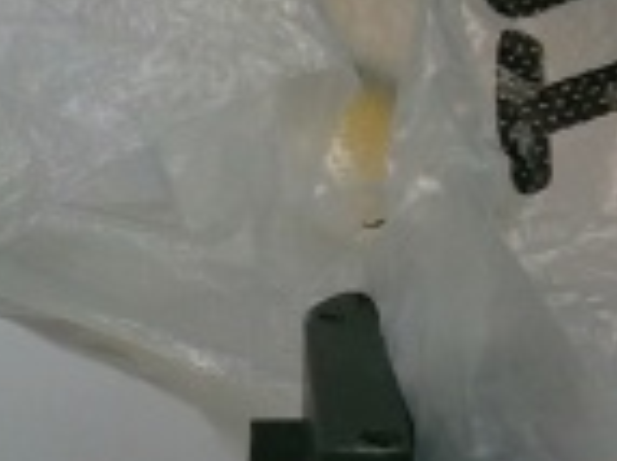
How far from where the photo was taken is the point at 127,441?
0.32 meters

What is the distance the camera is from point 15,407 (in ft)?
1.04

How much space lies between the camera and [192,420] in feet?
1.05

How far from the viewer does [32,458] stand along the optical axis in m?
0.31

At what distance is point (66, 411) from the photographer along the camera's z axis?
1.047 feet
